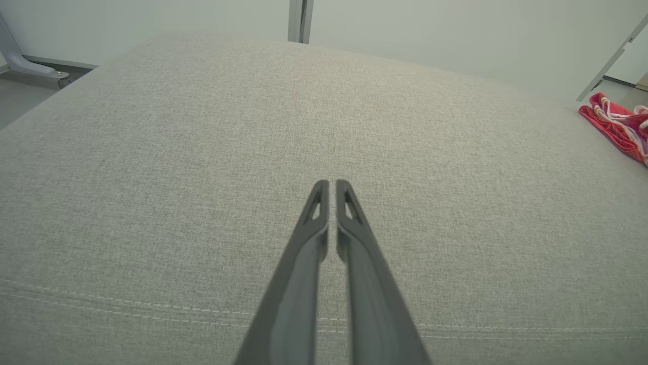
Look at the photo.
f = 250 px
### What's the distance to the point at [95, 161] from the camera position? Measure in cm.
19.4 centimetres.

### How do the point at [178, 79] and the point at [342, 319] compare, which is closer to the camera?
The point at [342, 319].

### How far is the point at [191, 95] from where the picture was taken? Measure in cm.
25.8 centimetres.

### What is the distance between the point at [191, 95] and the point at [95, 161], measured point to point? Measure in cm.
10.8 centimetres.

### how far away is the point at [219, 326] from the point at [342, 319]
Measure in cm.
7.9 centimetres.

